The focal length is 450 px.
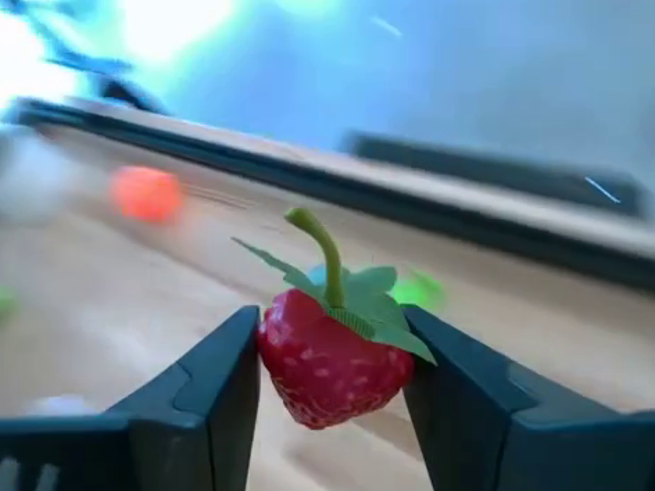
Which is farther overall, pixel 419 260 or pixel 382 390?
pixel 419 260

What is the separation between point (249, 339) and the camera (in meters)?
0.09

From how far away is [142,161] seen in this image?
48.4 centimetres

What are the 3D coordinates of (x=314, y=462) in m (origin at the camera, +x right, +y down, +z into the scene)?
(-0.009, 0.144, 0.296)

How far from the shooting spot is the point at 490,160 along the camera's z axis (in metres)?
0.35

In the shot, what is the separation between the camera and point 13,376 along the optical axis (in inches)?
16.37

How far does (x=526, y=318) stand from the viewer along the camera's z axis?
294mm

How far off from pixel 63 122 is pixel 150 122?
16.9 centimetres

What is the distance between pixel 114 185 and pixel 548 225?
1.391 ft

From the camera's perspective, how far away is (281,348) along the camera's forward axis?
8.7 centimetres

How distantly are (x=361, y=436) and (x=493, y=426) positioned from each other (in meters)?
0.25

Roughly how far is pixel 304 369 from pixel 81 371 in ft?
1.28

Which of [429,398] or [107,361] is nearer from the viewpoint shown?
[429,398]

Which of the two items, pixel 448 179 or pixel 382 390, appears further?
pixel 448 179

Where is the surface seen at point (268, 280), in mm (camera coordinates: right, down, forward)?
(-49, 29, 366)

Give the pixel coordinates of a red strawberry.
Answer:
[328, 361]

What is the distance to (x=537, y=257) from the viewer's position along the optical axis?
0.990 ft

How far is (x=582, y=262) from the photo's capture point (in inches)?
11.41
